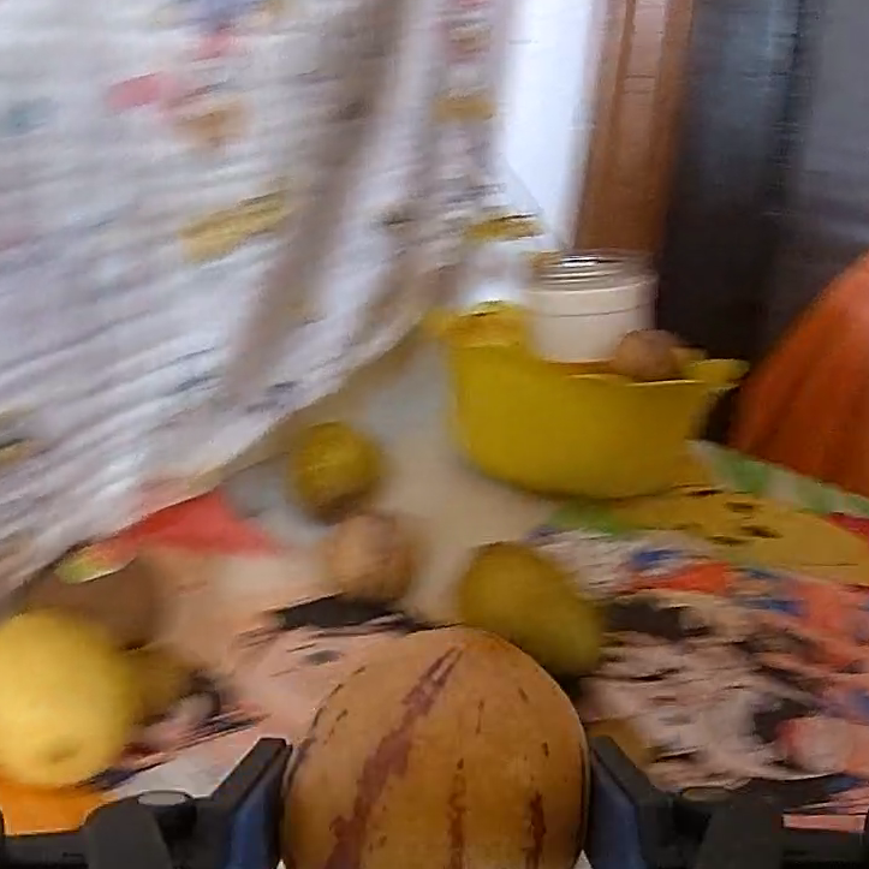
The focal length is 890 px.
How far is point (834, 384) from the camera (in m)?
0.873
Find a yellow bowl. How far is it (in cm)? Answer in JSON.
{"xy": [583, 424], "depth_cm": 54.3}
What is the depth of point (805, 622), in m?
0.458
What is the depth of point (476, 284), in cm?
67.0
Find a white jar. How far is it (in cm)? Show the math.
Position in the image: (589, 304)
Edges: (528, 309), (653, 304)
Apparent span = √((653 − 528)² + (309 − 304)²) = 125 px
Actual span ≈ 8.3 cm
Distance from the camera = focal length × actual span / apparent span = 890 × 8.3 / 125 = 59.1 cm
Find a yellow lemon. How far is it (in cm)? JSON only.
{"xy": [48, 695], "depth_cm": 25.1}
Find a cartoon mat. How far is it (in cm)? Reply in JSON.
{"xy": [847, 707], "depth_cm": 39.3}
